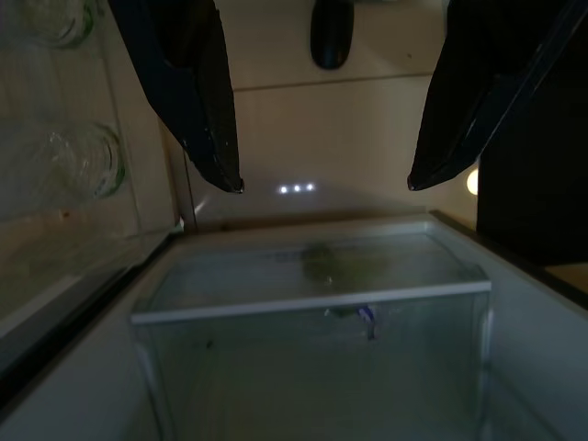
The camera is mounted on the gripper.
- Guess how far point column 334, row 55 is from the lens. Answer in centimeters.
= 66.1
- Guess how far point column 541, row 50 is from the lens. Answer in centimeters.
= 6.3
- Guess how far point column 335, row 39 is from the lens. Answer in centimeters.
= 64.6
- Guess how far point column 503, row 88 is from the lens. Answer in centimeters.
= 6.8
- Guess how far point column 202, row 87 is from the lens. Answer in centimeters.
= 7.2
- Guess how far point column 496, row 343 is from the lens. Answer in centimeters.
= 43.0
